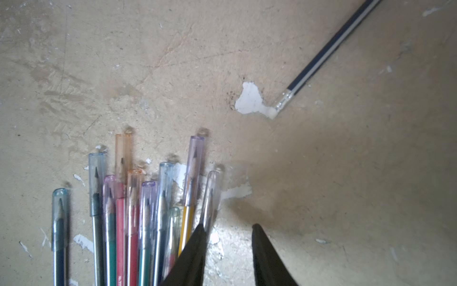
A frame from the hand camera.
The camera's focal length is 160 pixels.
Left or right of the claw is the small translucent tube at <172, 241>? left
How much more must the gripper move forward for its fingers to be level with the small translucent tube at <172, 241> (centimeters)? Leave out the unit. 1.3
